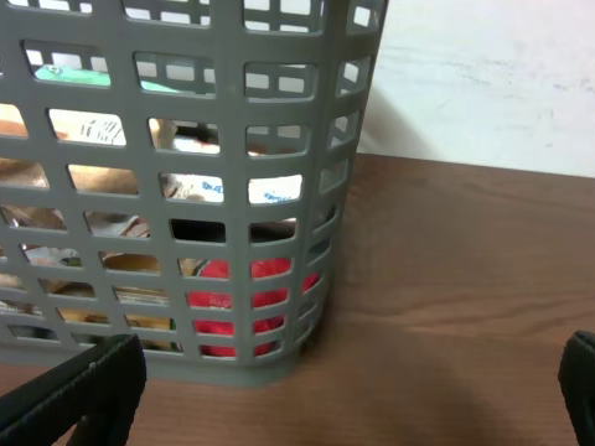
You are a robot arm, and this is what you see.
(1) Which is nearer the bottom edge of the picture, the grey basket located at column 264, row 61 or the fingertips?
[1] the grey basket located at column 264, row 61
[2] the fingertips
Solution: [2] the fingertips
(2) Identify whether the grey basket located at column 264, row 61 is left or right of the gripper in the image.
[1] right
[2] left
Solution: [2] left
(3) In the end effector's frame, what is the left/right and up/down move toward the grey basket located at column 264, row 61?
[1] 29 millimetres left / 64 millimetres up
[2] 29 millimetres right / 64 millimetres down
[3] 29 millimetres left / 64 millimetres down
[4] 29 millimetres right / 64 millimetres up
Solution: [1] 29 millimetres left / 64 millimetres up
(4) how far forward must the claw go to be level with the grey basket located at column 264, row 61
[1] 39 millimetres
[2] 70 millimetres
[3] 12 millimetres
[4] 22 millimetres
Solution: [2] 70 millimetres
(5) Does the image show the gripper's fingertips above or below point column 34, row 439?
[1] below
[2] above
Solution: [2] above
